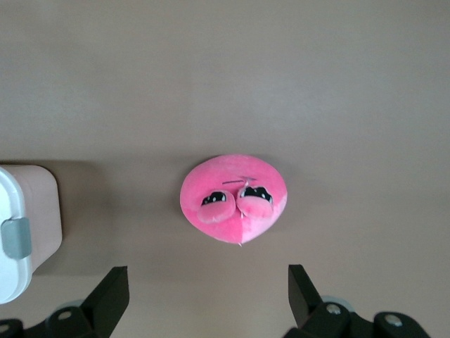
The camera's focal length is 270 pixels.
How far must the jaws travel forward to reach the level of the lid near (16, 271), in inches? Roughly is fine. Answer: 10 inches.
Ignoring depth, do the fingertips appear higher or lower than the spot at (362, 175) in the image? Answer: Lower.
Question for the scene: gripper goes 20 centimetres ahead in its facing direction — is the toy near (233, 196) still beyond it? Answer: Yep.
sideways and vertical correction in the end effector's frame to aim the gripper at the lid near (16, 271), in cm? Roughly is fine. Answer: Left by 32 centimetres; down by 13 centimetres.
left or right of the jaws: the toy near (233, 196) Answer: Right.
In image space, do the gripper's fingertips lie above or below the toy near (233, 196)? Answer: Below.
